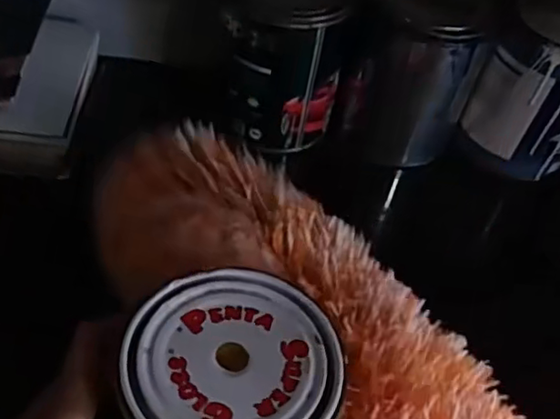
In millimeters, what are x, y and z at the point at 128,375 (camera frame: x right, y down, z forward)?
(-70, 77, 273)

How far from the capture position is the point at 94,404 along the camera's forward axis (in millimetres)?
315

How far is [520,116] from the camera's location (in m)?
0.533

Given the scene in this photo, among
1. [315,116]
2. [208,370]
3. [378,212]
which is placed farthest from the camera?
[378,212]

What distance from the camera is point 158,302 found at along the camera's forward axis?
30.0cm

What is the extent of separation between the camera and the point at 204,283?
314 millimetres

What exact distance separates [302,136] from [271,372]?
308 mm

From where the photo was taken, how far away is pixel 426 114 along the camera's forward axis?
0.551 m

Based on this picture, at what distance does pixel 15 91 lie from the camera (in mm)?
462

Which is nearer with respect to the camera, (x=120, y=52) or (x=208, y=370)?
(x=208, y=370)

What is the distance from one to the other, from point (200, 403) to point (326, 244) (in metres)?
0.143

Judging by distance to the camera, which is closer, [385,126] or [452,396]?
[452,396]

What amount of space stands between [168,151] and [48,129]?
0.123 meters

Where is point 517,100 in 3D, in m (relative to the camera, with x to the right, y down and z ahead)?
(0.188, -0.084, 0.525)

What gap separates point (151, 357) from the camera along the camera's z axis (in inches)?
11.04

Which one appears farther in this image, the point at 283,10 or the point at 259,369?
the point at 283,10

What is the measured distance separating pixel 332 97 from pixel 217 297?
0.287 metres

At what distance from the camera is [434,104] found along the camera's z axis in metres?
0.538

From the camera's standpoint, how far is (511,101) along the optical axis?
52.8 centimetres

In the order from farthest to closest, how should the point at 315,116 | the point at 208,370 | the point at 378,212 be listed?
the point at 378,212 → the point at 315,116 → the point at 208,370

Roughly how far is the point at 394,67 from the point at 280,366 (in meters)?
0.307

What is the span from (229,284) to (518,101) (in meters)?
0.324

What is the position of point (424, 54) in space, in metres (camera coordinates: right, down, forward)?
(0.110, -0.116, 0.508)
